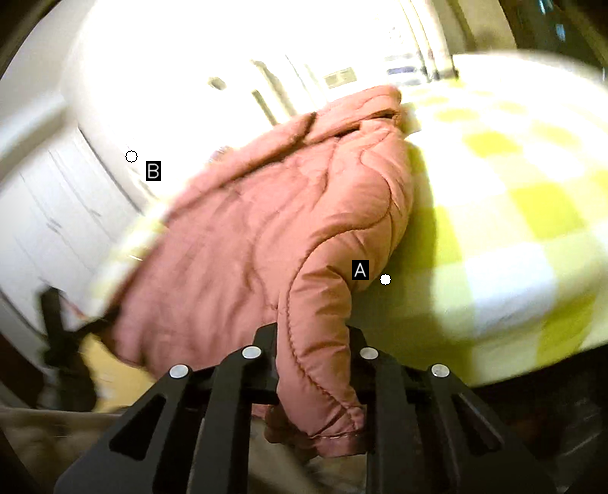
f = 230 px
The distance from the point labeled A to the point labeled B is 202.2 cm.
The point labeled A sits 13.8 cm from the camera.
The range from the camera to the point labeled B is 135.7 cm.
